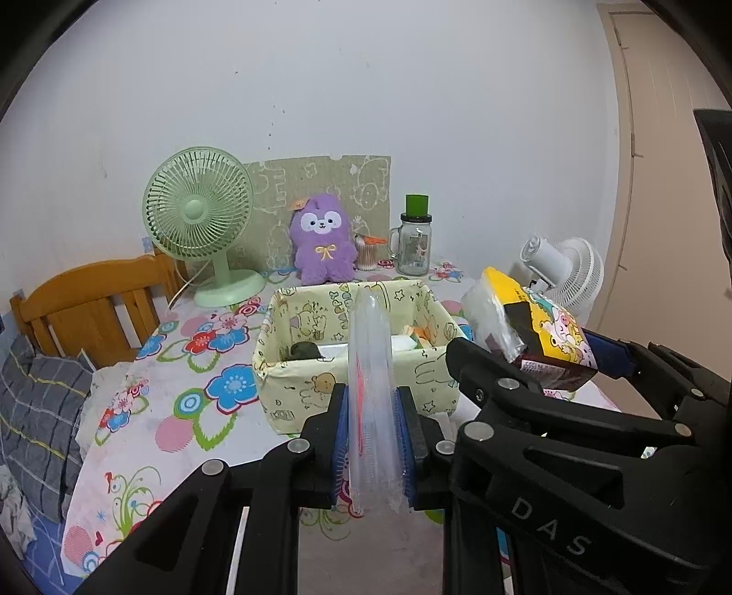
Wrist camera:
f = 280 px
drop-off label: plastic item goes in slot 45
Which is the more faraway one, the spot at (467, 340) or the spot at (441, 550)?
the spot at (441, 550)
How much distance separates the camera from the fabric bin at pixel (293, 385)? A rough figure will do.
22cm
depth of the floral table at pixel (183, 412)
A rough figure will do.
28cm
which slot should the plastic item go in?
the plastic item should go in slot 45.
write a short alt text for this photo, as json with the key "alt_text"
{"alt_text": "a black gripper holding a clear plastic item in front of a yellow patterned bin, with a purple plush toy and a green fan behind it"}
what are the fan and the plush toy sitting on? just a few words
a table with a floral cover
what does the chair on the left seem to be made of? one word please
wood
